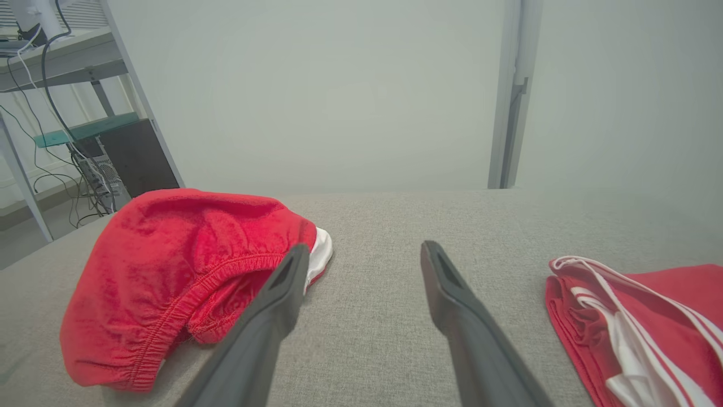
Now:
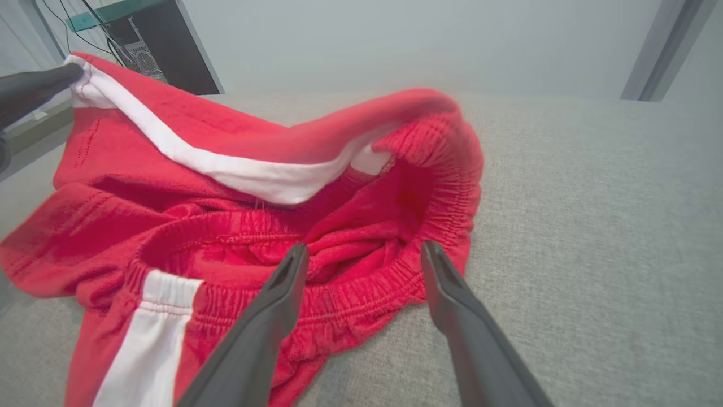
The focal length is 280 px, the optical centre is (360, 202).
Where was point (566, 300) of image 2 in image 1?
[421, 288]
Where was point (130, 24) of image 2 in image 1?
[96, 141]
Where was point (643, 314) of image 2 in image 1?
hidden
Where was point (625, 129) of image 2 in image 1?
[462, 205]
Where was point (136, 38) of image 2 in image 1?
[101, 153]
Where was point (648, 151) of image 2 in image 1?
[471, 216]
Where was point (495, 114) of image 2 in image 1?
[394, 203]
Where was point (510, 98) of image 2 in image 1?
[404, 193]
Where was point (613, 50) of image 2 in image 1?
[474, 156]
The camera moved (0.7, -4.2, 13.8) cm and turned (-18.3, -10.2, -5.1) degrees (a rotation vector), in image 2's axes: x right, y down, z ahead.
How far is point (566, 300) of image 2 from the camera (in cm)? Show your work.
In image 1: (421, 288)
Lens distortion: small
Without the rotation = (421, 288) rotated by (18.3, 10.2, 5.1) degrees = (468, 205)
Disparity in x = 468 - 566 = -98 px
Pixels from centre = 468 - 360 = 108 px
Depth = (focal length * move right - pixels from centre * move ahead) / disparity = (280 * 0.7 - 108 * 13.8) / (-98) = (196 - 1490.4) / (-98) = -1294.4 / (-98) = 13.2 cm
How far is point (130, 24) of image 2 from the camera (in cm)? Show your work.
In image 1: (96, 141)
Lens distortion: too large to triangulate
Depth: about 92.3 cm
